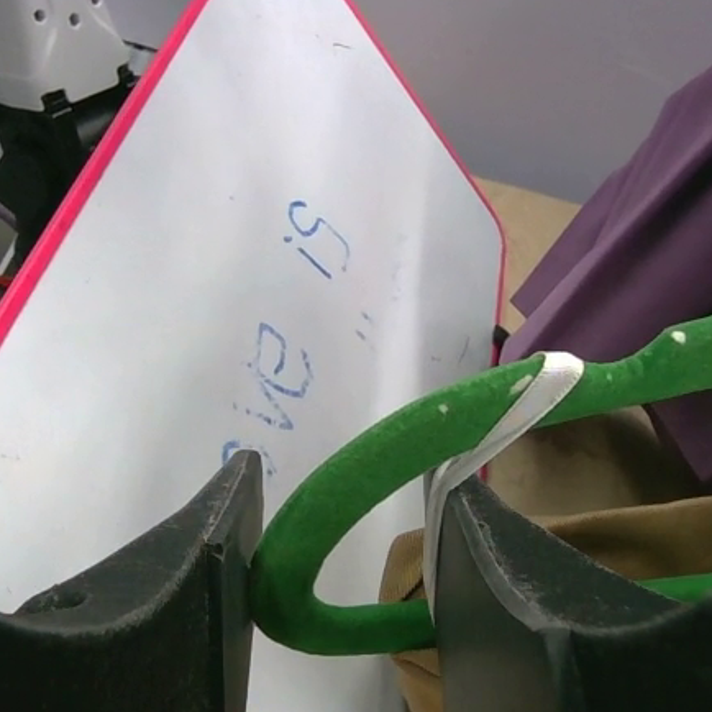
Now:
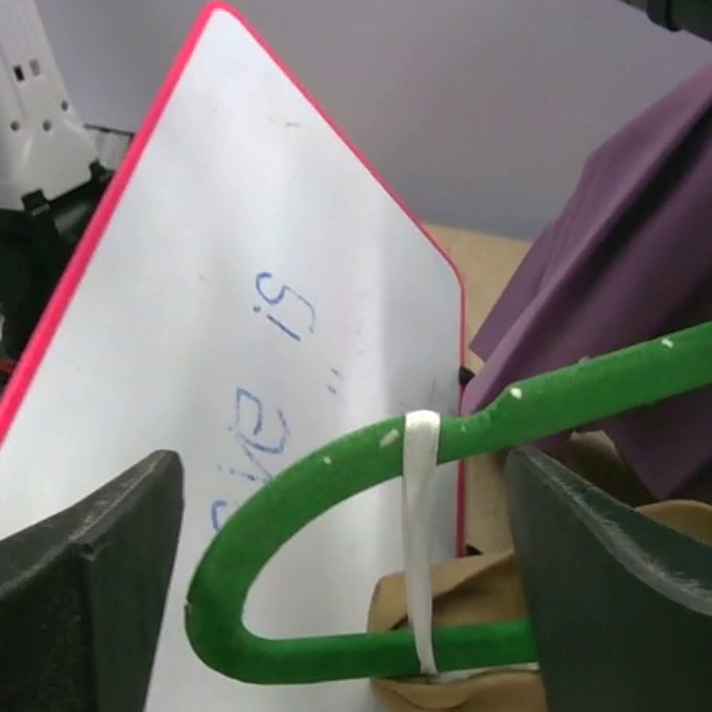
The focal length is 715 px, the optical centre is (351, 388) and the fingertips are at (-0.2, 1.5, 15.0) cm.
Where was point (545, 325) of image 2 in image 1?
[602, 280]
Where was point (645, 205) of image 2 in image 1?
out of view
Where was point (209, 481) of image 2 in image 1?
[222, 420]
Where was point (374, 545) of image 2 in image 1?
[394, 505]
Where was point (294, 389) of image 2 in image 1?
[320, 330]
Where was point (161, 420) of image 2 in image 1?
[175, 351]
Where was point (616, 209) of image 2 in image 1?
[697, 151]
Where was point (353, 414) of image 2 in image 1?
[382, 363]
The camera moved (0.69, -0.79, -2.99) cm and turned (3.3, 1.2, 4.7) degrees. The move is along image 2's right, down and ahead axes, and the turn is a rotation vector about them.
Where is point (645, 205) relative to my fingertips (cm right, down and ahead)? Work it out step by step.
Match in image 1: out of view, so can't triangulate
Depth ≈ 33.4 cm
Right of the camera = (x - centre x) · depth / focal length = (645 - 351) · 33.4 / 715 = 13.7 cm
Down from the camera = (y - centre y) · depth / focal length = (205 - 388) · 33.4 / 715 = -8.5 cm
Offset = (right, down, depth) - fingertips = (13.7, -8.5, 33.4) - (-0.2, 1.5, 15.0) = (13.9, -10.0, 18.4) cm
Between the fingers? no
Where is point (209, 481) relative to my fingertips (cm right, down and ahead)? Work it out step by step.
Match in image 1: (222, 420)
Lens distortion: small
With the camera's turn undone = (222, 420) rotated by (-3.3, -1.2, -4.7) degrees = (211, 473)
Disparity in y = 473 - 481 = -8 px, too small to triangulate
Depth ≈ 31.5 cm
Right of the camera = (x - centre x) · depth / focal length = (209 - 351) · 31.5 / 715 = -6.3 cm
Down from the camera = (y - centre y) · depth / focal length = (481 - 388) · 31.5 / 715 = 4.1 cm
Offset = (right, down, depth) - fingertips = (-6.3, 4.1, 31.5) - (-0.2, 1.5, 15.0) = (-6.1, 2.6, 16.5) cm
Between the fingers? no
